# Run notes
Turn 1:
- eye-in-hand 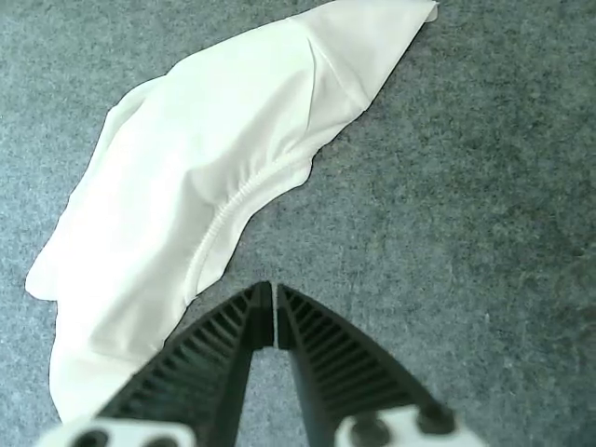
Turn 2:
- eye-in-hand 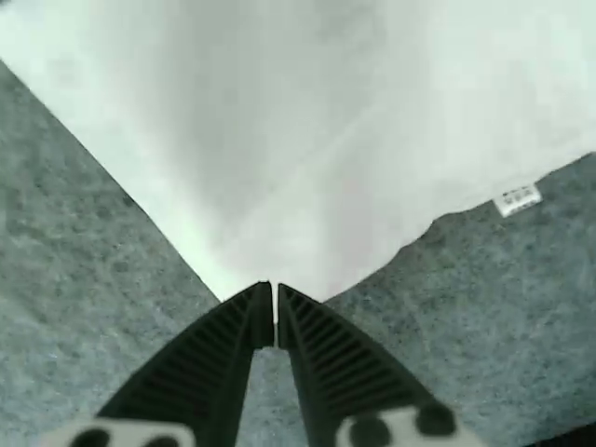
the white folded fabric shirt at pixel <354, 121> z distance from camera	160 mm
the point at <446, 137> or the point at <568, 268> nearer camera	The point at <446, 137>
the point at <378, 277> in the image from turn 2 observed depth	190 mm
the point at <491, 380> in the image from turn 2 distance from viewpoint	221 mm
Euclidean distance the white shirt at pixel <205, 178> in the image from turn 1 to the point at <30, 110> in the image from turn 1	203 mm
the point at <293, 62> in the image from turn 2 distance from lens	151 mm
